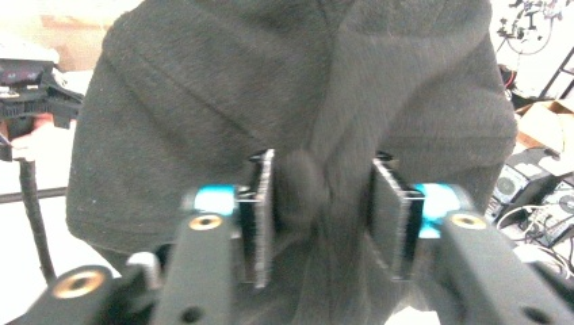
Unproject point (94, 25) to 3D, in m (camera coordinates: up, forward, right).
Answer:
(1.107, 2.357, -1.556)

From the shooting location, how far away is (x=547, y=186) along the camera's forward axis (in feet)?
4.33

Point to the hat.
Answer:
[203,102]

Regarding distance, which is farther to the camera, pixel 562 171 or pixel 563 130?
pixel 563 130

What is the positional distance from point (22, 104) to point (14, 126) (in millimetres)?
33

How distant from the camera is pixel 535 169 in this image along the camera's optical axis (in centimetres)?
129.6

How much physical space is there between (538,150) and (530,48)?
5.874ft

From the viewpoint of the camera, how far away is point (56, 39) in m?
2.43

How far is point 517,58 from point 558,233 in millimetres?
2060

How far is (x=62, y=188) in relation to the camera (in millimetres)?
1350

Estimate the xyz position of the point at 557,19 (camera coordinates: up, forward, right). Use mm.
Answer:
(1138, 2343, 2157)

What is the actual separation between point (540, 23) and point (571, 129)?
2.895 feet

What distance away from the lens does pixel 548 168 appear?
1.30 m

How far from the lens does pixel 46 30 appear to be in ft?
7.89

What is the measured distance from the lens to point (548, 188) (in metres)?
1.34

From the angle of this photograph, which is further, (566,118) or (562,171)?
(566,118)

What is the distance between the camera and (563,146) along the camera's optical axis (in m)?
1.90
